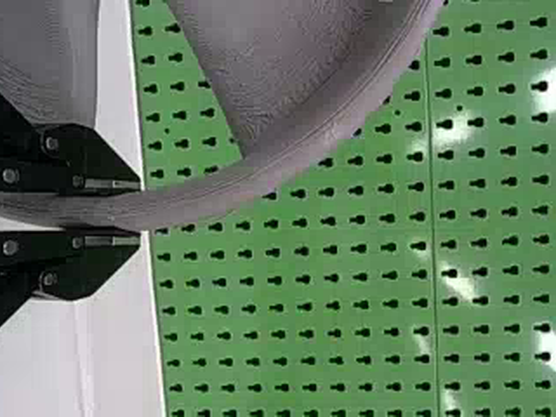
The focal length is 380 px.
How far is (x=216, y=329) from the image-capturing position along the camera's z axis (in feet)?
2.24

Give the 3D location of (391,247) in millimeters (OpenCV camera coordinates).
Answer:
(196, 68, 640)

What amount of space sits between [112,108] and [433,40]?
0.53m

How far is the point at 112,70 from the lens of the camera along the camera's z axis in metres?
0.61

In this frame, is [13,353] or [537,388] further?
[537,388]

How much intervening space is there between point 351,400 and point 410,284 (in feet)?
0.77

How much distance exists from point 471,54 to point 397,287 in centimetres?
40.3

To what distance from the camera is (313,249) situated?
2.133 ft

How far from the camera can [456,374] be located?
2.066 feet

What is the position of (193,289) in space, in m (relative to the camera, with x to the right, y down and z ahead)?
(-0.152, 0.147, 0.683)

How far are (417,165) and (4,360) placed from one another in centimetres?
60.8

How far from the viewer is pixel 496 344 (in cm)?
61.9

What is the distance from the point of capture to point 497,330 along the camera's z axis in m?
0.62

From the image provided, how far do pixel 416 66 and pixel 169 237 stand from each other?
516 mm

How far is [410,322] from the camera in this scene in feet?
2.09

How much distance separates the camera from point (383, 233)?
634mm

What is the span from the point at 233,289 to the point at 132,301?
0.551 ft

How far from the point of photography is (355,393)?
65.5cm

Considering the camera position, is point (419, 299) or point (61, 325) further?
point (419, 299)

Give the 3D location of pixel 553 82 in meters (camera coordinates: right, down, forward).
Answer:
(0.442, -0.202, 0.583)

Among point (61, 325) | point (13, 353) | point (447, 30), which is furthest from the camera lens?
point (447, 30)

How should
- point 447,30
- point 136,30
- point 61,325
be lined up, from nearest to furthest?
point 61,325 < point 447,30 < point 136,30
